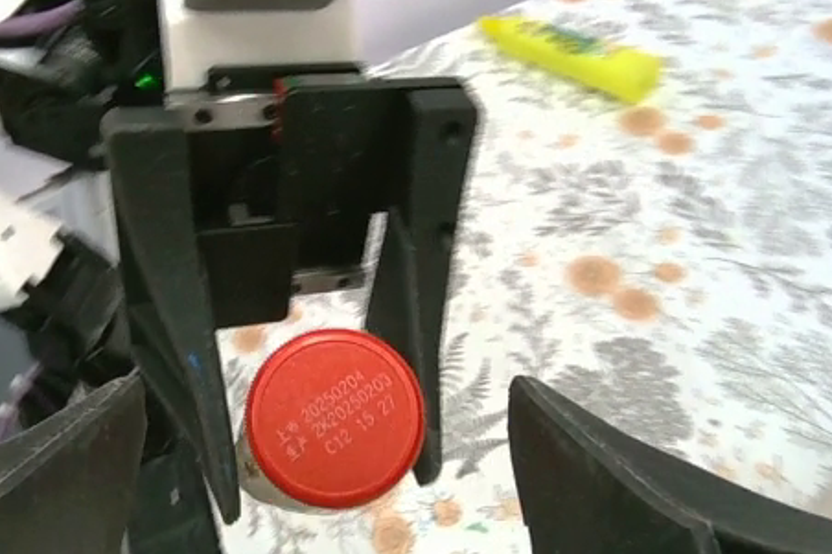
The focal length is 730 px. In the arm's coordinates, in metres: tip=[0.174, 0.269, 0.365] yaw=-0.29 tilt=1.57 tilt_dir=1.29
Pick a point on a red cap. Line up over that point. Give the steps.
Red cap: at (334, 407)
Going straight down, the gripper lands at: (332, 407)
Gap right in the picture ≈ 0.001 m
Gap up in the picture ≈ 0.000 m
Picture right, in the arm's axes = (cos(yaw), sin(yaw)) = (cos(-0.29), sin(-0.29)) = (0.958, -0.286)
Picture up, in the arm's axes = (-sin(yaw), cos(yaw)) = (0.286, 0.958)
Move = gap right × picture right + gap up × picture up = 0.001 × (0.958, -0.286) + 0.000 × (0.286, 0.958) = (0.001, 0.000) m
Target = tip + move = (0.174, 0.269) + (0.001, 0.000) = (0.175, 0.269) m
Distance to move = √(0.001² + 0.000²) = 0.001 m
Lined up before the move (within 0.02 m)? 0.001 < 0.02, so yes
